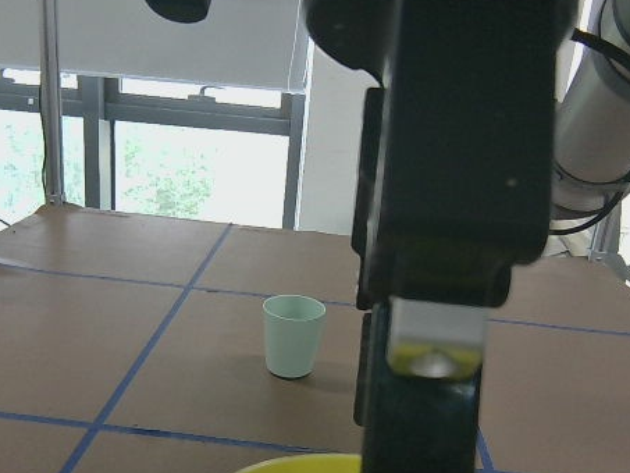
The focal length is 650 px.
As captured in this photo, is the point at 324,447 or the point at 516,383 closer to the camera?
the point at 324,447

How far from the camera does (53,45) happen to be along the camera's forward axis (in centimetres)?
133.0

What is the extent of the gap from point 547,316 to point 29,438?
2.660 ft

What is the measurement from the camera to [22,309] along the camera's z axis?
88.3 centimetres

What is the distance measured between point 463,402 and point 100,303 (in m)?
0.873

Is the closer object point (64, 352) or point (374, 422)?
point (374, 422)

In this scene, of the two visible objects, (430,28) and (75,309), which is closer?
(430,28)

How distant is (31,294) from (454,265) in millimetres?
932

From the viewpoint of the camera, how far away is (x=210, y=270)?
3.649 feet

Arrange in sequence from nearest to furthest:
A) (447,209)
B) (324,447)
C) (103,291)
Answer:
(447,209)
(324,447)
(103,291)

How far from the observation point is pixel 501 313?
3.493ft

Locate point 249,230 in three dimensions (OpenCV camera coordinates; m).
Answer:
(-0.139, -0.013, 1.369)

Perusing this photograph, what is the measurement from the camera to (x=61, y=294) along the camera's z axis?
0.948 m

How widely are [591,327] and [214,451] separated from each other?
0.696m

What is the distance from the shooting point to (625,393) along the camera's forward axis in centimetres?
83.9

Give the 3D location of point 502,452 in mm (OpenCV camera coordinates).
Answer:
(199, 229, 675)

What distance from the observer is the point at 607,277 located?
132.6 centimetres

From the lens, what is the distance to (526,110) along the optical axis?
11.8 centimetres

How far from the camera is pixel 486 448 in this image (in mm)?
682

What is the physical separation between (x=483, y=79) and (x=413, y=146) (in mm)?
18

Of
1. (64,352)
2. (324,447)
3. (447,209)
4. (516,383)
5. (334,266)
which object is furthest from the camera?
(334,266)

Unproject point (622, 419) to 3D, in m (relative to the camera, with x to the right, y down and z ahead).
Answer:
(0.370, 0.220, 0.771)

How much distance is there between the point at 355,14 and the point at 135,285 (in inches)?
34.86
